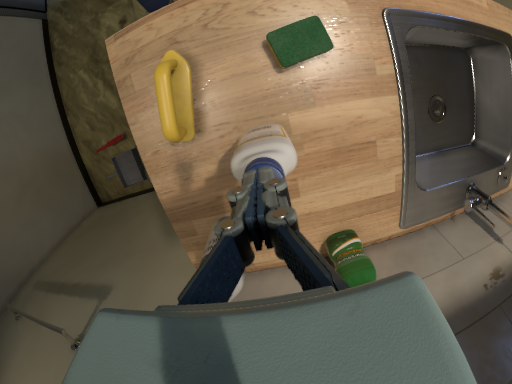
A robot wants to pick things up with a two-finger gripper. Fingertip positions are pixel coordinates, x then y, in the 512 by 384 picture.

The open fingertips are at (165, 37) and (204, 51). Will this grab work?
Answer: No

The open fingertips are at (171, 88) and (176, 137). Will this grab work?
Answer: No

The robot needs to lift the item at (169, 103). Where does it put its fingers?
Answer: [[152, 104], [195, 121]]

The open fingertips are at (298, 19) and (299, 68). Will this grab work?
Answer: Yes

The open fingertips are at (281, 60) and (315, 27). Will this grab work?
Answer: No

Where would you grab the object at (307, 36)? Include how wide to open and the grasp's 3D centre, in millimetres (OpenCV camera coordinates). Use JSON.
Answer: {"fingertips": [[286, 22], [309, 65]], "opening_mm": 87, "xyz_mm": [71, -247, 306]}

